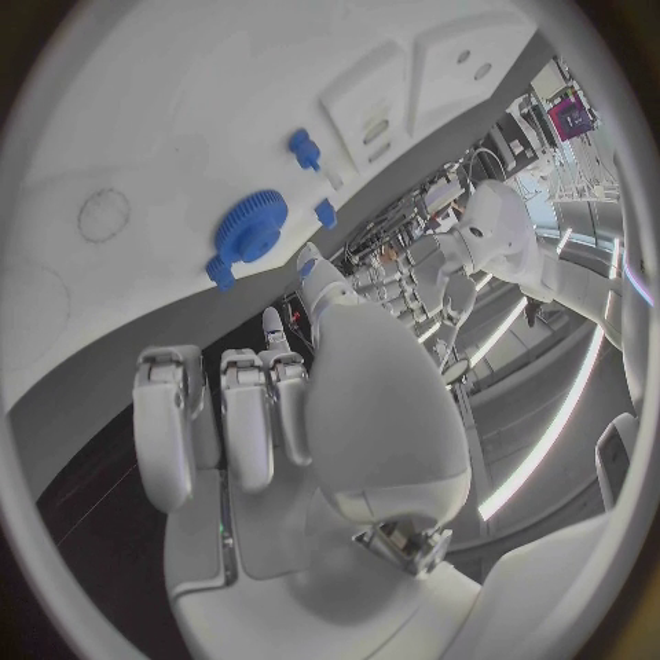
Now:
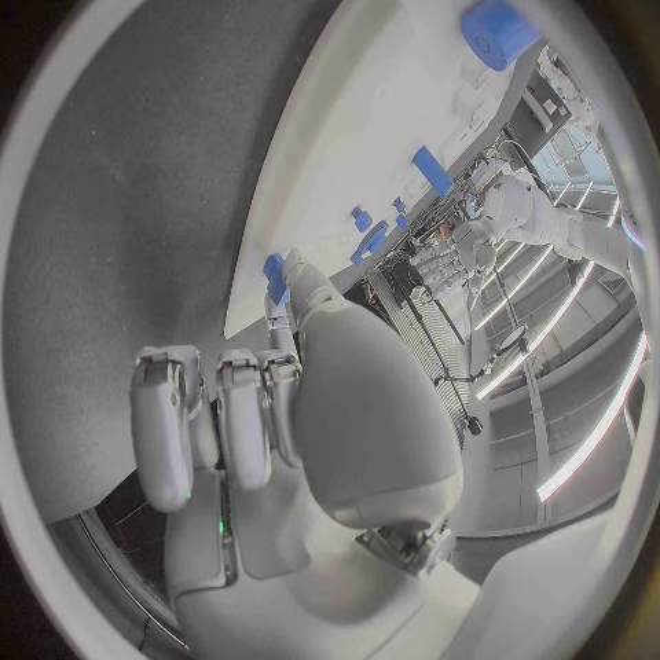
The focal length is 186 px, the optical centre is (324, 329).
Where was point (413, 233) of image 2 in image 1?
[351, 247]
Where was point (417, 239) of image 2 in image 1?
[355, 256]
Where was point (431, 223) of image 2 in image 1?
[374, 239]
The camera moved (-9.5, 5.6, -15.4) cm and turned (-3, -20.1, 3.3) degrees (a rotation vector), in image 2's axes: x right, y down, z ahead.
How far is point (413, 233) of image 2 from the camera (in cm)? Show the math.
Same point in image 1: (351, 247)
Lens distortion: too large to triangulate
Depth ≈ 69.2 cm
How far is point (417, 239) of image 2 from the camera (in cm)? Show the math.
Same point in image 1: (355, 256)
Lens distortion: too large to triangulate
Depth ≈ 72.6 cm
